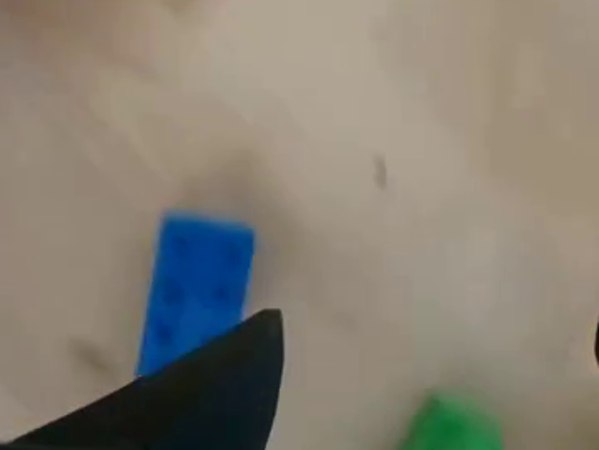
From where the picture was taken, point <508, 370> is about 229 mm away.
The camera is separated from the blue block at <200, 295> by 197 mm.
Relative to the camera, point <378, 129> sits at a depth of 214 mm.
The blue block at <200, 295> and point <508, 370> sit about 138 mm from each other.
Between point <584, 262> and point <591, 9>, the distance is 111 mm.
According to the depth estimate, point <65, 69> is 205 mm from the camera.
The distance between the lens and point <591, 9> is 214 mm.
